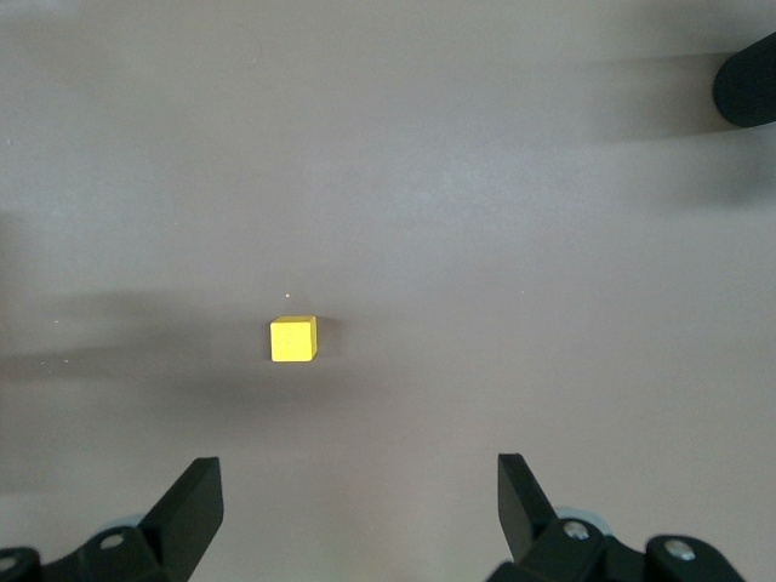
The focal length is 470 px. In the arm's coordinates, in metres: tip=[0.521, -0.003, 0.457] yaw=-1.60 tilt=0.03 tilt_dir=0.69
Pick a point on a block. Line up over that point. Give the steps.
Block: pixel (294, 338)
Going straight down, the gripper lands at: (385, 304)
Gap right in the image ≈ -0.110 m
Gap up in the image ≈ -0.033 m
Image right, in the arm's axes = (cos(yaw), sin(yaw)) = (cos(-1.60), sin(-1.60)) = (-0.029, -1.000)
Image up, in the arm's axes = (-sin(yaw), cos(yaw)) = (1.000, -0.029)
Move = gap right * image right + gap up * image up = -0.110 * (-0.029, -1.000) + (-0.033) * (1.000, -0.029) = (-0.030, 0.111) m
Goal = tip + move = (0.521, -0.003) + (-0.030, 0.111) = (0.491, 0.108) m
Length of the move = sqrt((-0.030)^2 + 0.111^2) = 0.115 m
Lined up before moving (within 0.02 m)? 0.115 >= 0.02, so no
